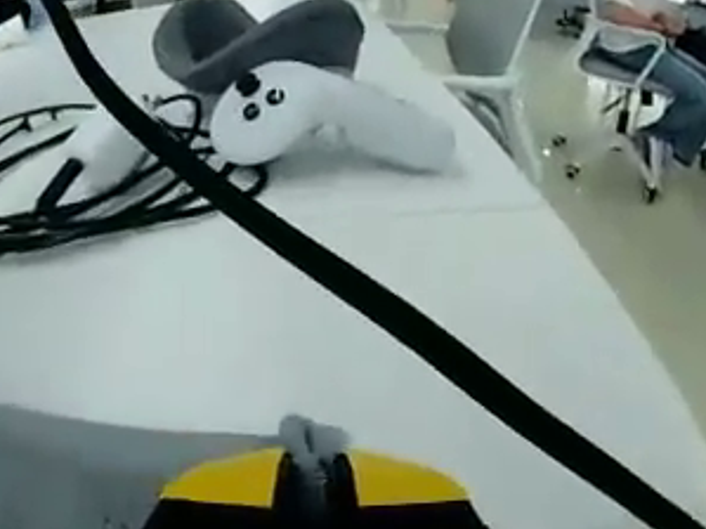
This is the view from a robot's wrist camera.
The straight-line distance between the surface at 678,360 and the surface at 166,383 is 1.445 meters.
The real-world distance between the surface at 367,331 and the surface at 114,393 is approximately 0.087 meters.
A straight line from the surface at 109,135 to the surface at 3,201 would be 0.090 meters long.
The camera sees the surface at 109,135 at a depth of 0.239 meters.
The picture puts the surface at 166,383 at a depth of 0.149 meters.
From where the picture was taken, the surface at 367,331 is about 0.170 meters away.
